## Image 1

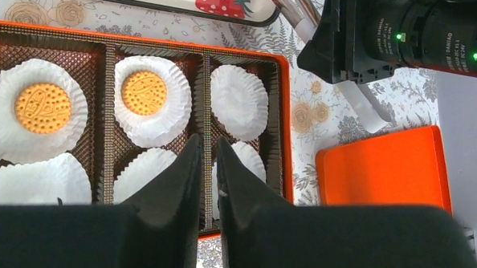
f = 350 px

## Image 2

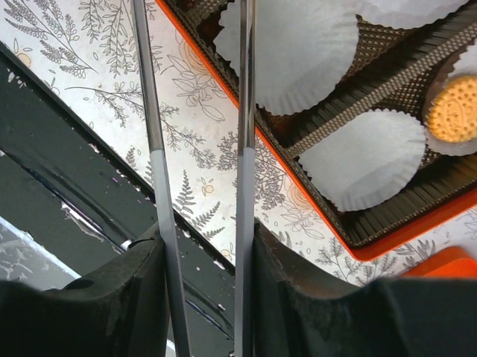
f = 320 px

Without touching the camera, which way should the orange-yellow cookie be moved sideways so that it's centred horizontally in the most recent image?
Left.
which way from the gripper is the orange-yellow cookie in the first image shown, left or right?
Left.
